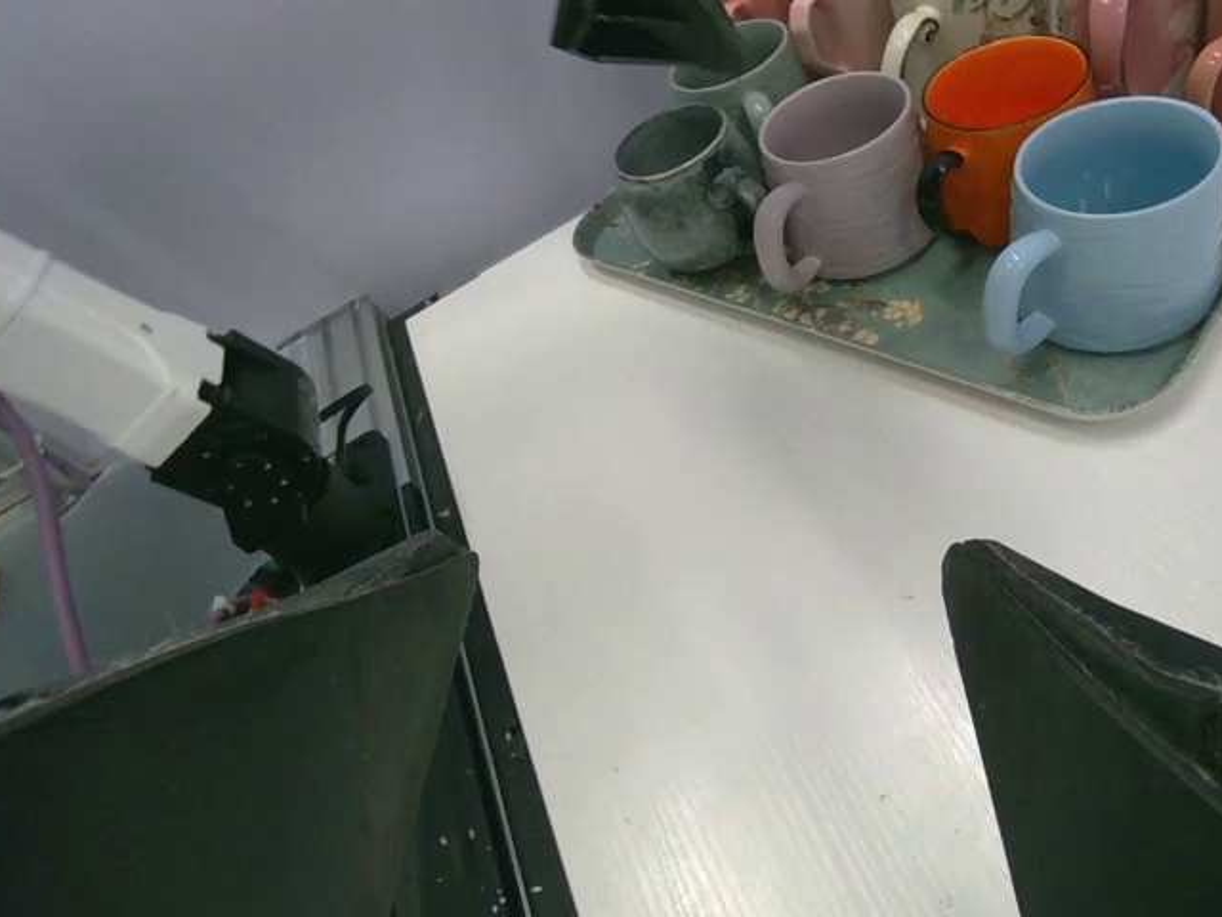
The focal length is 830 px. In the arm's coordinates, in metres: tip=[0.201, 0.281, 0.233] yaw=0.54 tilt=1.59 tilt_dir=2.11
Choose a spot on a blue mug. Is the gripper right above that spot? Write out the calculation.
Blue mug: pixel (1104, 277)
Where the gripper would land: (911, 872)
Offset right in the image ≈ 0.133 m
Offset up in the image ≈ 0.228 m
Image right, in the arm's axes = (cos(yaw), sin(yaw)) = (cos(0.54), sin(0.54)) = (0.858, 0.514)
Image up, in the arm's axes = (-sin(yaw), cos(yaw)) = (-0.514, 0.858)
Move = offset right × image right + offset up × image up = 0.133 × (0.858, 0.514) + 0.228 × (-0.514, 0.858) = (-0.003, 0.264) m
New position = tip + move = (0.201, 0.281) + (-0.003, 0.264) = (0.198, 0.545) m
Length of the move = √((-0.003)² + 0.264²) = 0.264 m
Lined up (within 0.02 m)? 0.264 ≥ 0.02, so no
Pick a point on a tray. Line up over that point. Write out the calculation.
Tray: pixel (902, 314)
Where the gripper would land: (911, 872)
Offset right in the image ≈ 0.040 m
Offset up in the image ≈ 0.296 m
Image right, in the arm's axes = (cos(yaw), sin(yaw)) = (cos(0.54), sin(0.54)) = (0.858, 0.514)
Image up, in the arm's axes = (-sin(yaw), cos(yaw)) = (-0.514, 0.858)
Move = offset right × image right + offset up × image up = 0.040 × (0.858, 0.514) + 0.296 × (-0.514, 0.858) = (-0.118, 0.275) m
New position = tip + move = (0.201, 0.281) + (-0.118, 0.275) = (0.083, 0.556) m
Length of the move = √((-0.118)² + 0.275²) = 0.299 m
Already lined up (within 0.02 m)? 0.299 ≥ 0.02, so no
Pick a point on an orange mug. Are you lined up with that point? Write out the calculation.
Orange mug: pixel (1020, 77)
Where the gripper would land: (911, 872)
Offset right in the image ≈ 0.131 m
Offset up in the image ≈ 0.373 m
Image right, in the arm's axes = (cos(yaw), sin(yaw)) = (cos(0.54), sin(0.54)) = (0.858, 0.514)
Image up, in the arm's axes = (-sin(yaw), cos(yaw)) = (-0.514, 0.858)
Move = offset right × image right + offset up × image up = 0.131 × (0.858, 0.514) + 0.373 × (-0.514, 0.858) = (-0.079, 0.387) m
New position = tip + move = (0.201, 0.281) + (-0.079, 0.387) = (0.122, 0.668) m
Length of the move = √((-0.079)² + 0.387²) = 0.395 m
Lined up (within 0.02 m)? 0.395 ≥ 0.02, so no
